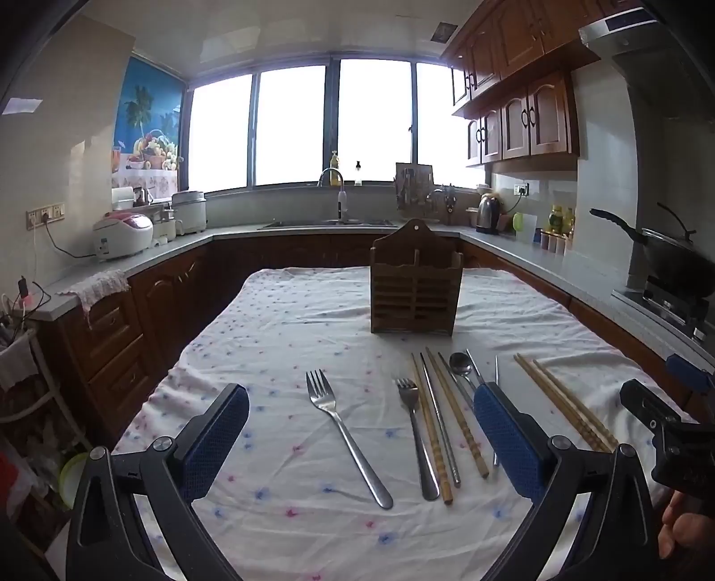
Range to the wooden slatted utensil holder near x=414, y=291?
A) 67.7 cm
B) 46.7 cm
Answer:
B
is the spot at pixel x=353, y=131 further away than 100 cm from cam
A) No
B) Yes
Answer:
B
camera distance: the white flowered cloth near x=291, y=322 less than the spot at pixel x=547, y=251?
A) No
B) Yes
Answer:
B
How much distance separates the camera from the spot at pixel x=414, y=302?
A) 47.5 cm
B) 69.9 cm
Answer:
A
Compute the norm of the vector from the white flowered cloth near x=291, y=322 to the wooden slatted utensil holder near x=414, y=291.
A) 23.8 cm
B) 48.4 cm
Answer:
A
